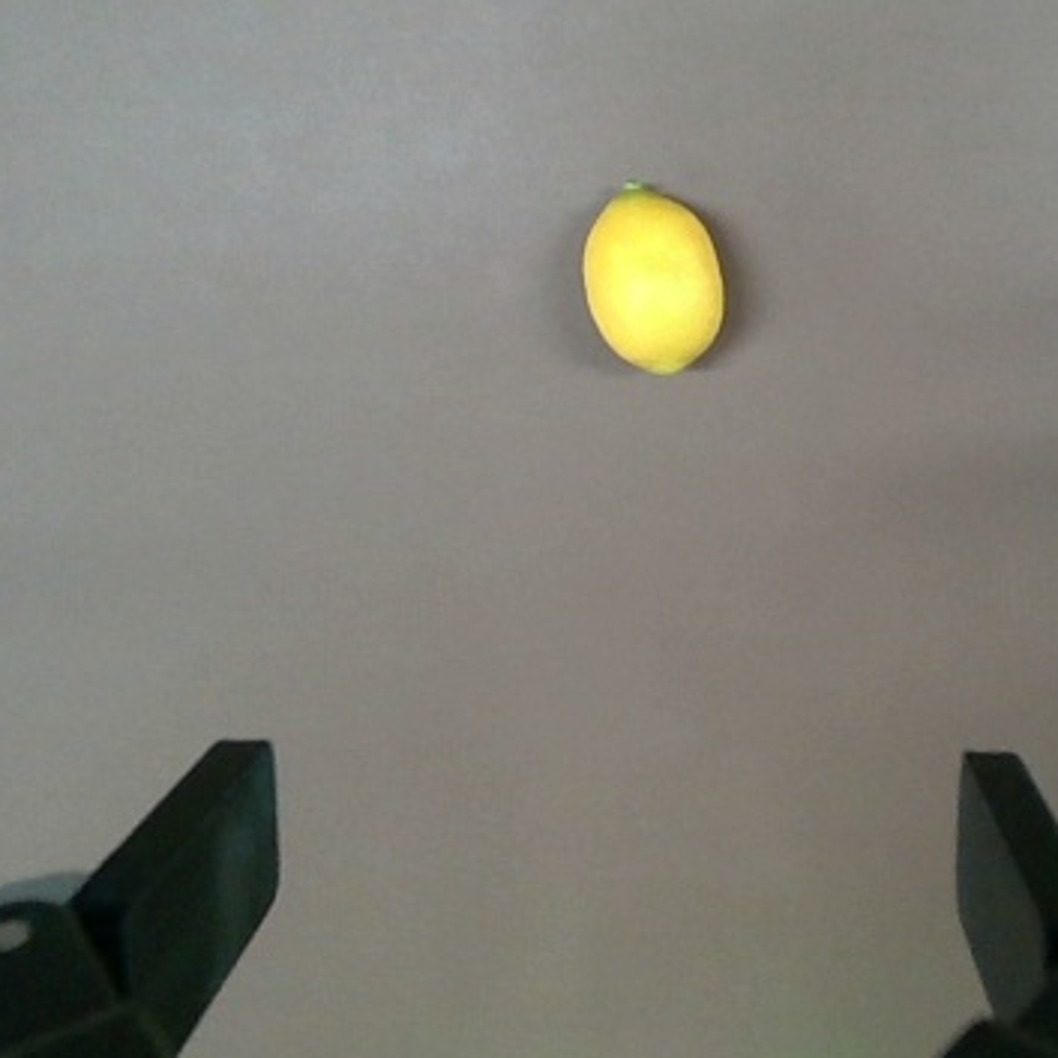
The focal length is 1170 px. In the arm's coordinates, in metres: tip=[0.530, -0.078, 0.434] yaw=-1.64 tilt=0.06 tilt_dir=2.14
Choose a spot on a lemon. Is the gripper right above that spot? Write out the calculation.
Lemon: pixel (654, 280)
Spot straight below the gripper: (715, 384)
Gap right in the picture ≈ -0.026 m
Gap up in the picture ≈ 0.056 m
Picture right, in the arm's axes = (cos(yaw), sin(yaw)) = (cos(-1.64), sin(-1.64)) = (-0.069, -0.998)
Picture up, in the arm's axes = (-sin(yaw), cos(yaw)) = (0.998, -0.069)
Move = gap right × picture right + gap up × picture up = -0.026 × (-0.069, -0.998) + 0.056 × (0.998, -0.069) = (0.058, 0.022) m
New position = tip + move = (0.530, -0.078) + (0.058, 0.022) = (0.588, -0.056) m
Distance to move = √(0.058² + 0.022²) = 0.062 m
Lined up (within 0.02 m)? 0.062 ≥ 0.02, so no
